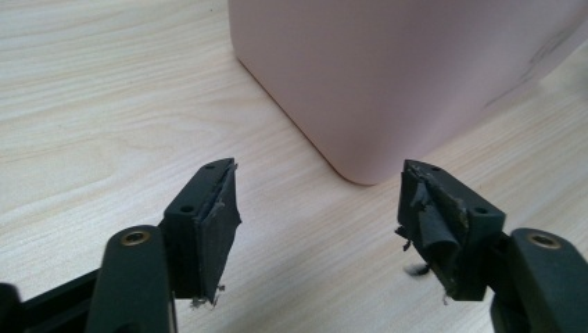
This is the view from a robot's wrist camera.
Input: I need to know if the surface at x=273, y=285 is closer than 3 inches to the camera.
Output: no
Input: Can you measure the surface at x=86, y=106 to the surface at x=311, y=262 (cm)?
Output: about 15.5 centimeters
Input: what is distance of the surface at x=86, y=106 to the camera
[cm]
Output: about 17.4 centimeters
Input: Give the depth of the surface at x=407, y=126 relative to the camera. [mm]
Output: about 125 millimeters
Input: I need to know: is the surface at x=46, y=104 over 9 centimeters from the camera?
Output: yes
